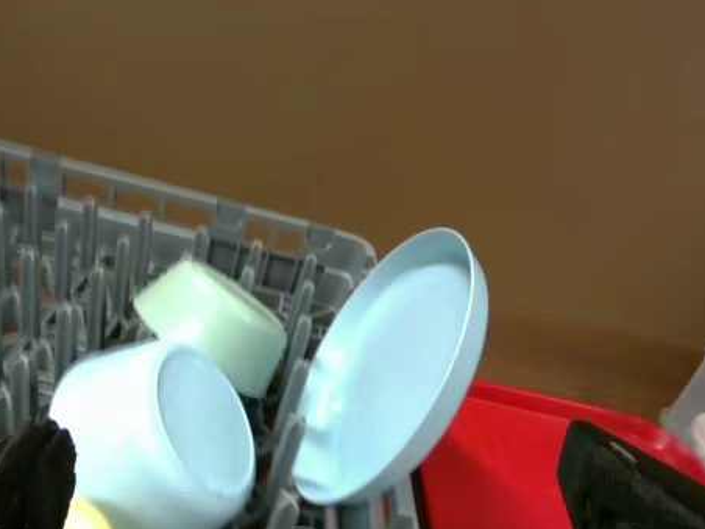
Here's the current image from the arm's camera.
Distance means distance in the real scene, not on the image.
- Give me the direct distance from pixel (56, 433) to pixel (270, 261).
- Approximately 442mm
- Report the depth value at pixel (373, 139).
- Approximately 606mm
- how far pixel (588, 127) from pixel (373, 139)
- Approximately 253mm
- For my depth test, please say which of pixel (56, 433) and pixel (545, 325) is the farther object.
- Pixel (545, 325)
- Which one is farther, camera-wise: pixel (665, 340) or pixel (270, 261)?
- Pixel (665, 340)
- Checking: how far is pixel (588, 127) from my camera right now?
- Approximately 614mm
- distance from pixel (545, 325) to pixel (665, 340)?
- Approximately 214mm
